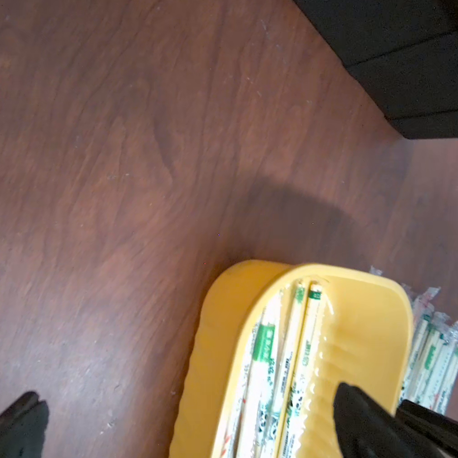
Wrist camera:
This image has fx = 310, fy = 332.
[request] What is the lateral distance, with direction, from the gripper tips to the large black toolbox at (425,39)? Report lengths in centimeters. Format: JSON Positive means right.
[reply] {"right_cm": 14.4}
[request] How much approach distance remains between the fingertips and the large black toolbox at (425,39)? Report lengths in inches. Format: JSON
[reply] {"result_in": 6.1}
